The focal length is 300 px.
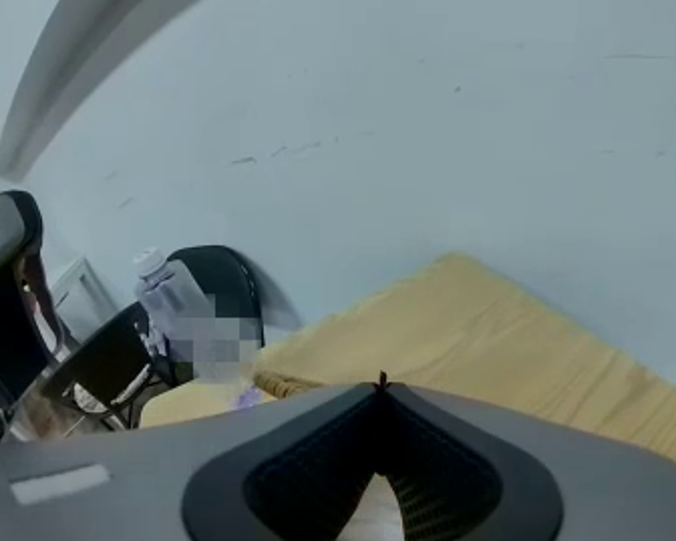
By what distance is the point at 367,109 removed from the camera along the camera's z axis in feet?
1.48

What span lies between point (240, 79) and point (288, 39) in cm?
13.4

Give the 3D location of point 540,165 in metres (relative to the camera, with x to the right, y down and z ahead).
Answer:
(0.301, -0.155, 0.377)

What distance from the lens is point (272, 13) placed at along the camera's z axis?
1.378 ft

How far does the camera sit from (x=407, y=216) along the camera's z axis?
0.53m

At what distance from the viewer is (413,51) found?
1.210 ft

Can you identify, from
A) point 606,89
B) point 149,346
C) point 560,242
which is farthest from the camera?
point 149,346

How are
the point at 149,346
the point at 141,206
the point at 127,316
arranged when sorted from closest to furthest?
the point at 141,206 → the point at 127,316 → the point at 149,346

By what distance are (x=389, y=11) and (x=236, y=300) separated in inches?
27.92

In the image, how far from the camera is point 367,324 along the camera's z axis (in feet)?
1.53

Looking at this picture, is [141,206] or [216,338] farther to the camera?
[141,206]

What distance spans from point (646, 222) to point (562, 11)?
1.152 feet

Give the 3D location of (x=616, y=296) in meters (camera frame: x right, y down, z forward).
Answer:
(0.508, 0.061, 0.424)

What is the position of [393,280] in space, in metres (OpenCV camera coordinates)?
(0.114, 0.022, 0.625)

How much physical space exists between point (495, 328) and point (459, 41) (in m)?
0.41

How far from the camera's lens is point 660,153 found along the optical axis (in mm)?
272

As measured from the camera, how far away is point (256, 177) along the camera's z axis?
0.64m

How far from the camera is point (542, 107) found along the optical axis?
1.085ft

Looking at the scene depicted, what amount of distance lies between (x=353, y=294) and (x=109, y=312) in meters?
1.88

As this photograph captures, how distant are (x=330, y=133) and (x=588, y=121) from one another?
1.361 feet

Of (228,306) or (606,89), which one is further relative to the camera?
(228,306)

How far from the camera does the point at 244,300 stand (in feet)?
2.50

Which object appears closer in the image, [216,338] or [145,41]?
[216,338]
